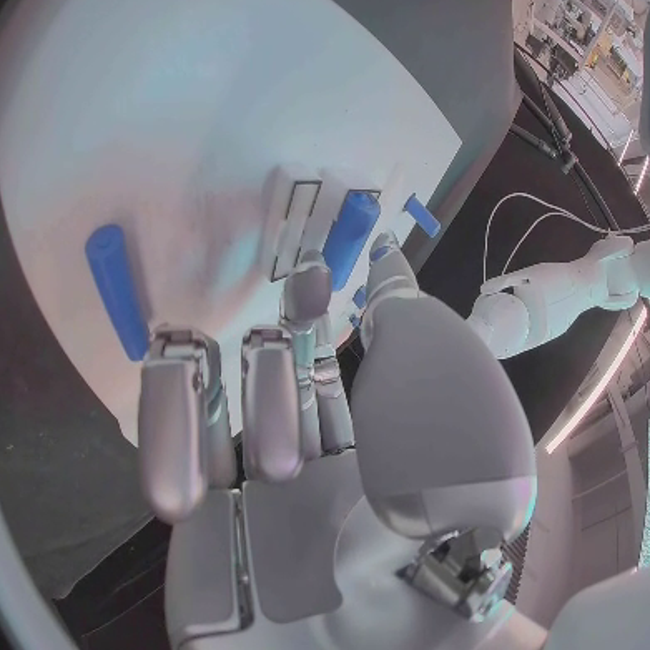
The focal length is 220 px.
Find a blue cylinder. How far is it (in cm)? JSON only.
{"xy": [358, 213], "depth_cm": 12.9}
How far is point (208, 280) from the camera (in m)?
0.102
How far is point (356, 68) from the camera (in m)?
0.086
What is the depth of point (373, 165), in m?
0.151
